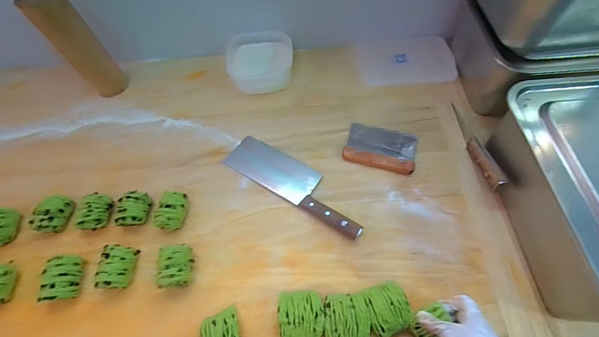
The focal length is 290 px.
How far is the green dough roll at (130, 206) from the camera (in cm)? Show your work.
Opposite edges: (115, 208), (151, 208)
Real size: about 7.1 cm
Size in pixels = 151 - 115 = 36 px
Distance = focal length * real size / size in pixels = 290 * 7.1 / 36 = 57.2 cm
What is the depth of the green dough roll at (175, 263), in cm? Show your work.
Opposite edges: (175, 244), (175, 287)
Real size: about 7.4 cm
Size in pixels = 287 - 244 = 43 px
Distance = focal length * real size / size in pixels = 290 * 7.4 / 43 = 49.9 cm
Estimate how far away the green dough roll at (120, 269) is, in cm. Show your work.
Opposite edges: (119, 244), (107, 288)
Real size: about 8.2 cm
Size in pixels = sqrt((119 - 107)^2 + (288 - 244)^2) = 46 px
Distance = focal length * real size / size in pixels = 290 * 8.2 / 46 = 51.7 cm
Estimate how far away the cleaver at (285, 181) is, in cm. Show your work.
Opposite edges: (231, 151), (363, 229)
Real size: about 30.9 cm
Size in pixels = sqrt((363 - 231)^2 + (229 - 151)^2) = 153 px
Distance = focal length * real size / size in pixels = 290 * 30.9 / 153 = 58.6 cm
